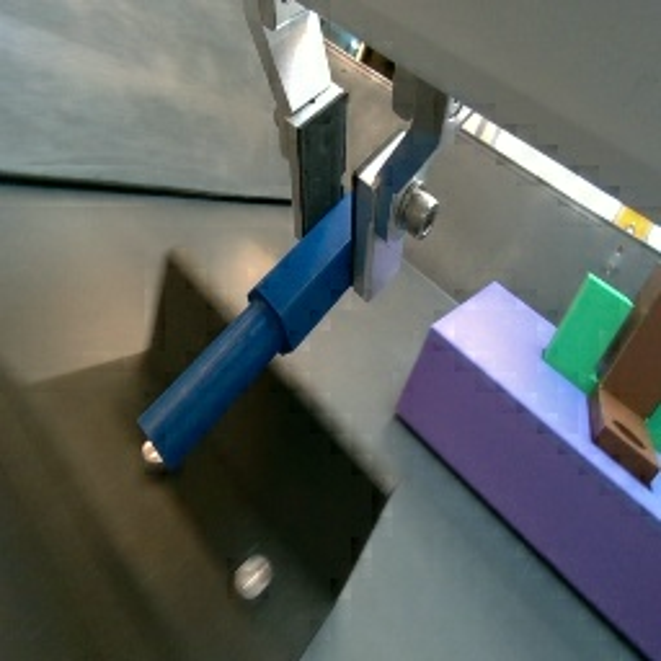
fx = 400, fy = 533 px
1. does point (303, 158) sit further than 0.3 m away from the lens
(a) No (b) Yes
a
